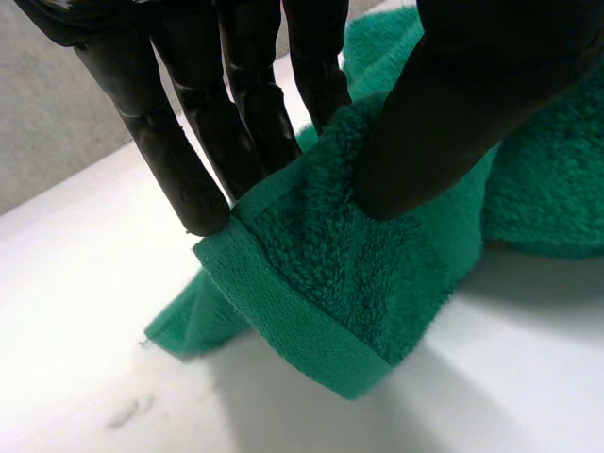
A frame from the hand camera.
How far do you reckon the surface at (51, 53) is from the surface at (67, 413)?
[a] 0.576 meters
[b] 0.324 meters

[a]

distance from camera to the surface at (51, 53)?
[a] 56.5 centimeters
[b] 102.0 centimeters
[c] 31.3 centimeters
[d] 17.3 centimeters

[a]

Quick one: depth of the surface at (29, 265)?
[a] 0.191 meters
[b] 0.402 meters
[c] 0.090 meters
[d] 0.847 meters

[b]

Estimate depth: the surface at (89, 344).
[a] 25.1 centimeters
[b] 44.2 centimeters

[a]

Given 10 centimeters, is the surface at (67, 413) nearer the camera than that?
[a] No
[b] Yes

[a]

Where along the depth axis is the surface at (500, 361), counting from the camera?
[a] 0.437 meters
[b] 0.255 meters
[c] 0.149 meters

[c]

